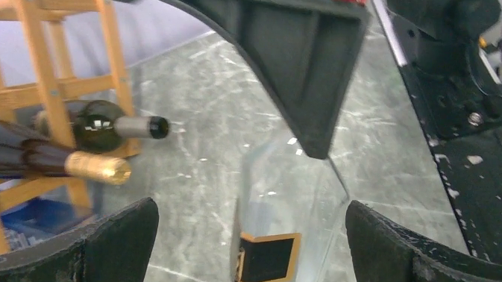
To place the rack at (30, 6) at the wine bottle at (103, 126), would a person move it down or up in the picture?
down

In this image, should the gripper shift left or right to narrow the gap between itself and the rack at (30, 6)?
left

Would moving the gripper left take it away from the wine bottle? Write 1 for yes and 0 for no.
0

